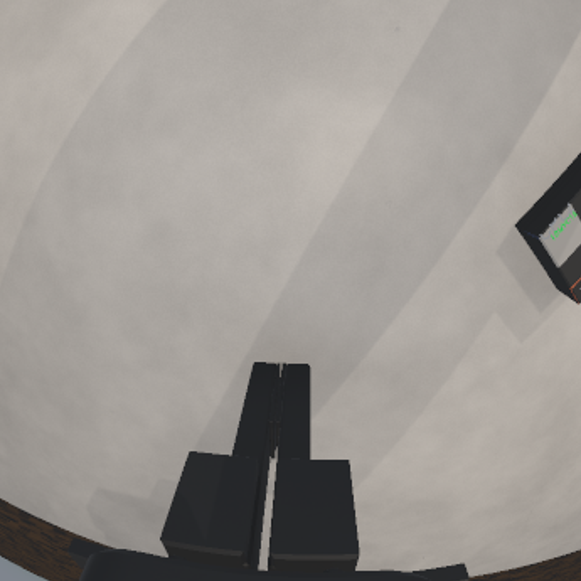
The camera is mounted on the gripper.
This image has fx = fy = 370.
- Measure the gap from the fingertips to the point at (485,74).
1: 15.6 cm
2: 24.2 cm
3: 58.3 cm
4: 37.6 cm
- 1
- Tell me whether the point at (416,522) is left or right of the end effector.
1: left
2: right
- 2
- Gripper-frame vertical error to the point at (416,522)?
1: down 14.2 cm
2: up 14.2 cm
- 1
